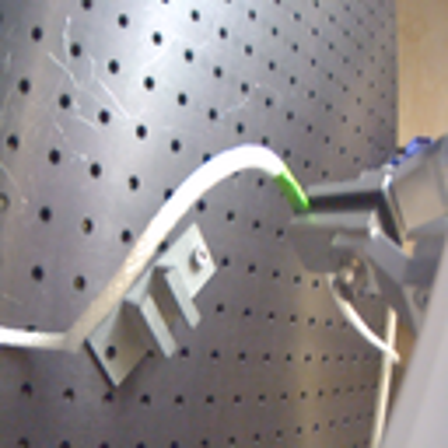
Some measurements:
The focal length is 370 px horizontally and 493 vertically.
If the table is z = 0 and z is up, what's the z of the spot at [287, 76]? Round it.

Around 0.00 meters

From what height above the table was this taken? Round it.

Around 0.21 meters

